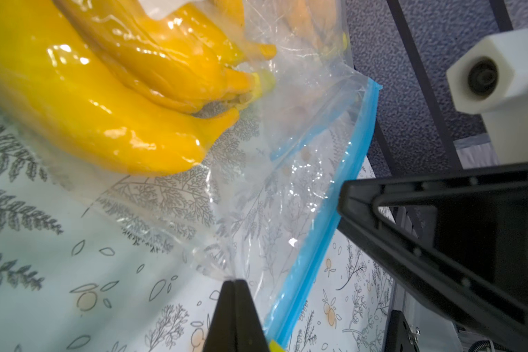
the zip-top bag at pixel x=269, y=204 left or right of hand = Right
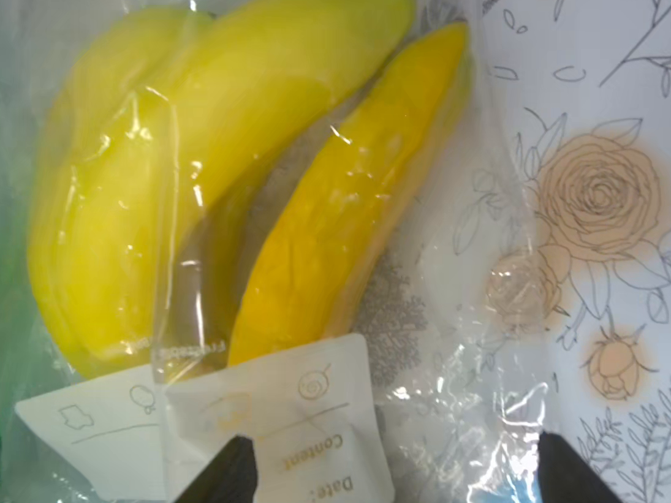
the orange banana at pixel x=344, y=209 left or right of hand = Left
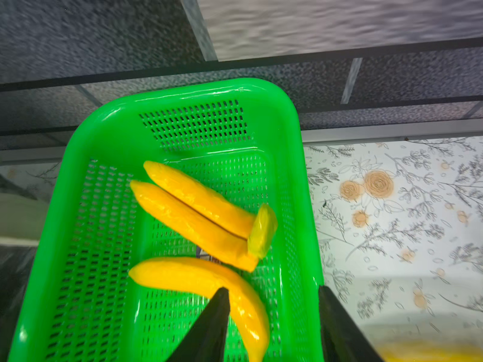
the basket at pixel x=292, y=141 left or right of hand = Right
